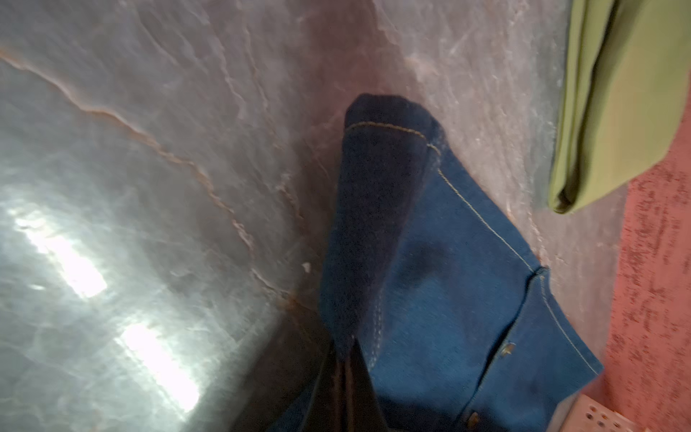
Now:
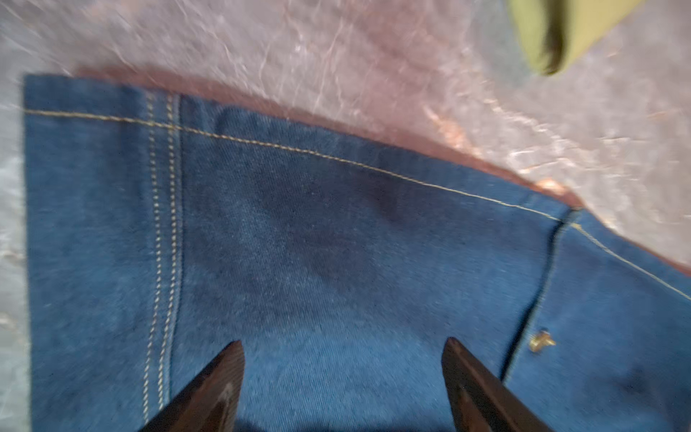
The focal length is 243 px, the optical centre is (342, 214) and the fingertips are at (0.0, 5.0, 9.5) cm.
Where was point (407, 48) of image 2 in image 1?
[514, 166]
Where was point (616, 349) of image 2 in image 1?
[530, 363]
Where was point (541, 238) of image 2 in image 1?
[524, 280]
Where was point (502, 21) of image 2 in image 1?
[546, 173]
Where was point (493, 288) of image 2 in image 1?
[496, 308]
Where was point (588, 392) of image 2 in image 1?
[515, 389]
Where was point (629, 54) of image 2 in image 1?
[576, 216]
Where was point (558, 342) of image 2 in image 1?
[511, 352]
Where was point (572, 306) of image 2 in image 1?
[523, 330]
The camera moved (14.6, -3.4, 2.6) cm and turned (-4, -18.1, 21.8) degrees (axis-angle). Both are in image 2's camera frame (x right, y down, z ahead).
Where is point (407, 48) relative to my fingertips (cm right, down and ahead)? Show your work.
Same point in image 1: (514, 166)
Lens distortion: small
Without the rotation = (514, 166) rotated by (4, 18.1, -21.8) degrees = (624, 26)
Disparity in x = 624 - 407 = 217 px
Pixels from centre = 624 - 342 = 282 px
Depth = (focal length * move right - pixels from centre * move ahead) / disparity = (243 * 14.6 - 282 * 2.6) / 217 = (3547.8 - 733.2) / 217 = 2814.6 / 217 = 13.0 cm
Right of the camera: about 3.5 cm
Down from the camera: about -8.3 cm
From the fingertips = (right, down, depth) - fingertips = (3.5, -8.3, 13.0) - (0.0, 5.0, 9.5) = (3.5, -13.3, 3.5) cm
Between the fingers? no
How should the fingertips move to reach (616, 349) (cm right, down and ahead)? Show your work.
Same point in image 1: (530, 363)
Lens distortion: small
Without the rotation = (530, 363) rotated by (4, 18.1, -21.8) degrees = (754, 272)
Disparity in x = 754 - 616 = 138 px
Pixels from centre = 754 - 342 = 412 px
Depth = (focal length * move right - pixels from centre * move ahead) / disparity = (243 * 14.6 - 412 * 2.6) / 138 = (3547.8 - 1071.2) / 138 = 2476.6 / 138 = 17.9 cm
Right of the camera: about 20.3 cm
Down from the camera: about 9.3 cm
From the fingertips = (right, down, depth) - fingertips = (20.3, 9.3, 17.9) - (0.0, 5.0, 9.5) = (20.3, 4.3, 8.4) cm
Between the fingers? no
